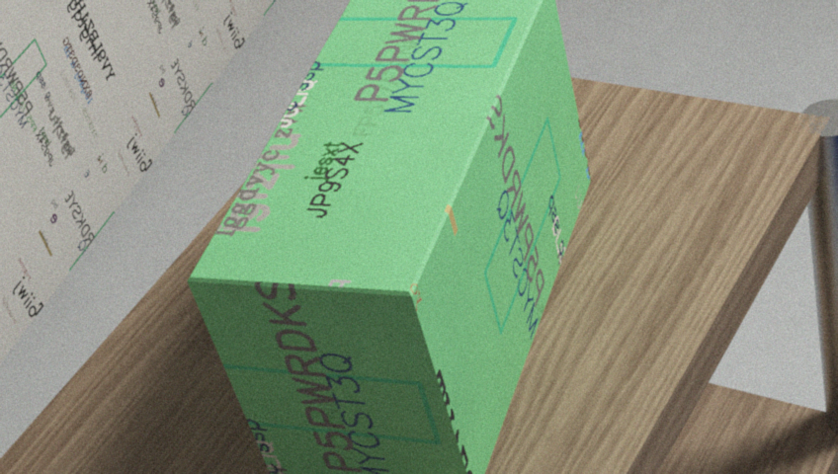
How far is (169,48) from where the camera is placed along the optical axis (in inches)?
62.79

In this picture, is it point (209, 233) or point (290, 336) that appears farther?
point (209, 233)

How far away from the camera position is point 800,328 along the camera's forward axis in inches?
48.67

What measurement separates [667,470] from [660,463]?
6.43 inches

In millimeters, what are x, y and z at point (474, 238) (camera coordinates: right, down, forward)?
(14, 0, 412)

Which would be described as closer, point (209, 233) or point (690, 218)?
point (690, 218)

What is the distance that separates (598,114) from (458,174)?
14.1 centimetres

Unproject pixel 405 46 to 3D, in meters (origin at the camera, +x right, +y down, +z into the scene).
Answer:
(-0.004, -0.053, 0.451)

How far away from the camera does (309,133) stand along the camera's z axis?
43.0 cm

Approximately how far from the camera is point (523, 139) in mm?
444

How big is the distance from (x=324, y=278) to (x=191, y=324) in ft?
0.41

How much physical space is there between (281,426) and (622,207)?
0.439 feet

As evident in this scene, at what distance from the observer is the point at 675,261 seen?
1.554ft

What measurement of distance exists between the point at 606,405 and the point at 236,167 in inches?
44.99

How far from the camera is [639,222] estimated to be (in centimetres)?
49.0

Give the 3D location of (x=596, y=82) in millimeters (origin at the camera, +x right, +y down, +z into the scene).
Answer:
(60, -52, 547)

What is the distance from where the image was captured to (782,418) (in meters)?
0.60

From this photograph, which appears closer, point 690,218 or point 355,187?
point 355,187

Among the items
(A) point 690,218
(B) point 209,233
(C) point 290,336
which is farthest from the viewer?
(B) point 209,233

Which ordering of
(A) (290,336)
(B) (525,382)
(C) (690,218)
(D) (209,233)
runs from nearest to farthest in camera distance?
1. (A) (290,336)
2. (B) (525,382)
3. (C) (690,218)
4. (D) (209,233)

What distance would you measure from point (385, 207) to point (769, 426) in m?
0.26

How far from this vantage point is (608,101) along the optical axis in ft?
1.76

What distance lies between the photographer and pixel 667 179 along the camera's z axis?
50.2cm
